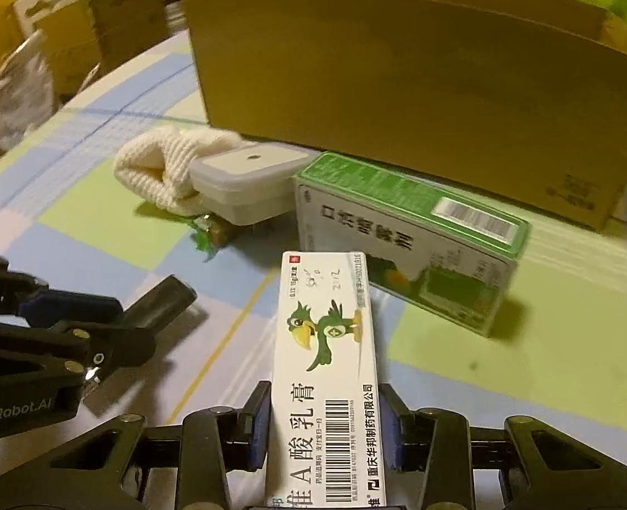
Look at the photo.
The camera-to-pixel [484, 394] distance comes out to 0.17 m.
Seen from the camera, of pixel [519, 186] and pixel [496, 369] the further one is pixel [519, 186].
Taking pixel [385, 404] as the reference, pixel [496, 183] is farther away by 0.15 m.
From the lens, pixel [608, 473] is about 0.05 m away.
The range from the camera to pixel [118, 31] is 1.05 m.
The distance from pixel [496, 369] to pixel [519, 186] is 0.14 m.
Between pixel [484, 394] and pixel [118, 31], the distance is 1.34 m.
